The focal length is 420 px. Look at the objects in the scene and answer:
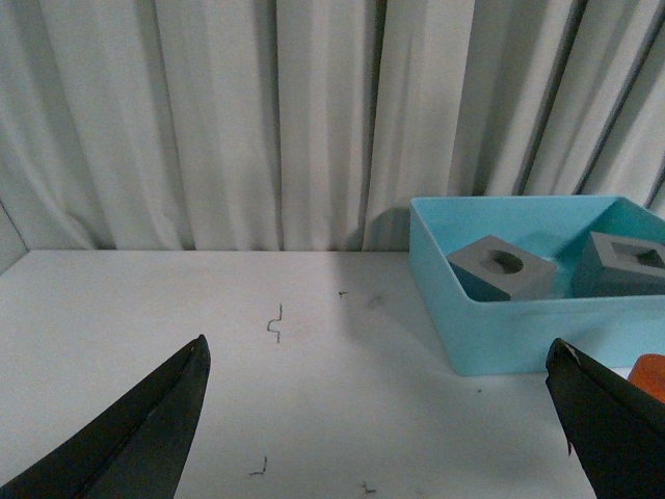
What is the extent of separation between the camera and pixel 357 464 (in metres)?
0.348

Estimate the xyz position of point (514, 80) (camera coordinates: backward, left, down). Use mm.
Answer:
(-514, -228, -218)

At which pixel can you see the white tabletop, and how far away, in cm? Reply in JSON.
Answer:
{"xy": [156, 301], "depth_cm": 53.0}

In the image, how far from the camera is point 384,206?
590mm

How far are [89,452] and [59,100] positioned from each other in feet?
1.950

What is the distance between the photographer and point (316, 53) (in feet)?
1.554

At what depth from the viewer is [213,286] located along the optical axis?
22.04 inches

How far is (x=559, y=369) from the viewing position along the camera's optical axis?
0.310ft

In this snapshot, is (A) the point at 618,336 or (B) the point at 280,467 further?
(A) the point at 618,336

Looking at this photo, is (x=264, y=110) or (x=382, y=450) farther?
(x=264, y=110)

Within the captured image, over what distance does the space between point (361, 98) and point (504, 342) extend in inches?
12.84

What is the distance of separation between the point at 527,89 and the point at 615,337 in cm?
30.6

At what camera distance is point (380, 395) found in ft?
1.348

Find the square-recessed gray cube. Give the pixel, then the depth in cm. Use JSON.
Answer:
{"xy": [623, 260], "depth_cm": 48.5}

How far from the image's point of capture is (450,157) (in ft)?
1.813

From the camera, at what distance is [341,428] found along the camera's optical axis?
378mm

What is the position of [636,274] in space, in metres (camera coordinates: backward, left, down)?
(-0.451, -0.334, 0.021)

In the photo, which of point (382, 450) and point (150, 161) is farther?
point (150, 161)

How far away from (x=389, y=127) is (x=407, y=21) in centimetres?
11.8
